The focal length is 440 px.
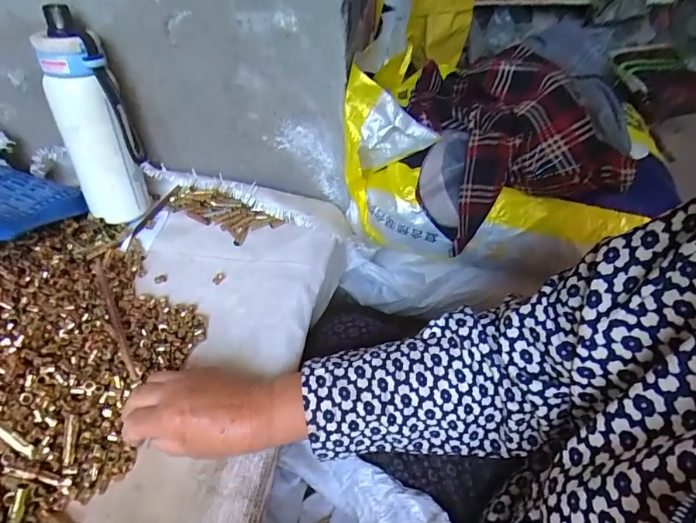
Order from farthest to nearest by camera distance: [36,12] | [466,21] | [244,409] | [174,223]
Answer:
1. [466,21]
2. [174,223]
3. [36,12]
4. [244,409]

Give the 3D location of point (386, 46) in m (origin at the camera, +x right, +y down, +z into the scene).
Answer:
(0.067, -0.372, 0.758)

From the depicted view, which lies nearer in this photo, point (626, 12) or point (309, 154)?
point (309, 154)

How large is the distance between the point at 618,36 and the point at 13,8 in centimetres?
206.7

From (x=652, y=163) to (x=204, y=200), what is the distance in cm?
58.6

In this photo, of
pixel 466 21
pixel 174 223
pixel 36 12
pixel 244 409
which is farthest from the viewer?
pixel 466 21

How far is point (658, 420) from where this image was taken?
0.767 ft

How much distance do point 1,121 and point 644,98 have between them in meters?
1.707

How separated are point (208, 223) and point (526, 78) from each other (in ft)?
1.424

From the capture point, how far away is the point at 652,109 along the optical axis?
141.6cm

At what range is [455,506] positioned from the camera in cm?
41.8

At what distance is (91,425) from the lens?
377 millimetres

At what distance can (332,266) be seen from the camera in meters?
0.557

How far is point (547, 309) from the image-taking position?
0.317m

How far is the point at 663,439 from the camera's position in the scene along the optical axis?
225mm

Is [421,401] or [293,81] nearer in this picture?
[421,401]

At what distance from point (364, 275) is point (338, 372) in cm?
31.2

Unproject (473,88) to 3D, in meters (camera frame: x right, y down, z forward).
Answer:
(0.165, -0.228, 0.574)

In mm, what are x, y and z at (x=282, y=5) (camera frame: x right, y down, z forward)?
(-62, -241, 410)

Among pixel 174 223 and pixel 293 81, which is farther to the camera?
pixel 174 223

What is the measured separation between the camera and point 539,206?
55.0 cm

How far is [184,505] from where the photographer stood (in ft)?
1.136

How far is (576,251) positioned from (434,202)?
0.182m
